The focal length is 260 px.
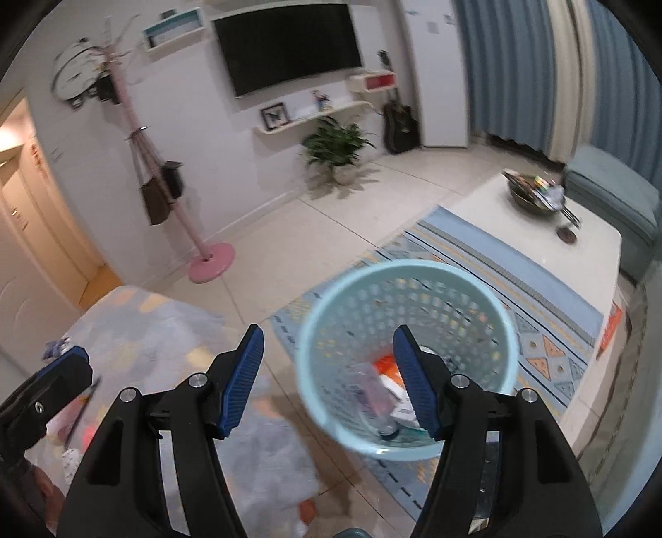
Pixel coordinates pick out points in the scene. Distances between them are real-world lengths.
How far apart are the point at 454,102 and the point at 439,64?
382 mm

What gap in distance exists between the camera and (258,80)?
126.3 cm

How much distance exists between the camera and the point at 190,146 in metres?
1.305

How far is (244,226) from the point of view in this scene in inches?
71.27

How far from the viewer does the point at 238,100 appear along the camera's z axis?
4.330 feet

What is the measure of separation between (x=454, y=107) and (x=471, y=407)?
2503 millimetres

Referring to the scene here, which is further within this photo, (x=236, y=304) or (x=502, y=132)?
(x=502, y=132)

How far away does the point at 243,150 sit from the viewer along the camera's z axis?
5.022ft

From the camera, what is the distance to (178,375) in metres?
0.204

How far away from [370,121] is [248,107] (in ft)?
3.556

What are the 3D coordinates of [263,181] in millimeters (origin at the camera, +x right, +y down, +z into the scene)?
(-492, -642, 1738)

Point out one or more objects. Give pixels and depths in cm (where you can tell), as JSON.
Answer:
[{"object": "pink coat stand", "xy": [207, 257], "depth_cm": 156.1}, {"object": "white coffee table", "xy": [538, 231], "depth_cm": 64.5}, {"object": "clear plastic bottle", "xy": [376, 397]}, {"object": "potted plant", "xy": [335, 145], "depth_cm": 165.7}]

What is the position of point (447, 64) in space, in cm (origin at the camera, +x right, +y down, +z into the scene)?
(99.7, -174.6, 147.3)

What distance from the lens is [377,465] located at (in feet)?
1.160

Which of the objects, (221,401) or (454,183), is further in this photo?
(454,183)

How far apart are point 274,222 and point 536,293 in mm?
1615

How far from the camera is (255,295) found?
129.5cm

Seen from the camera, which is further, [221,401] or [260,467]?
[260,467]
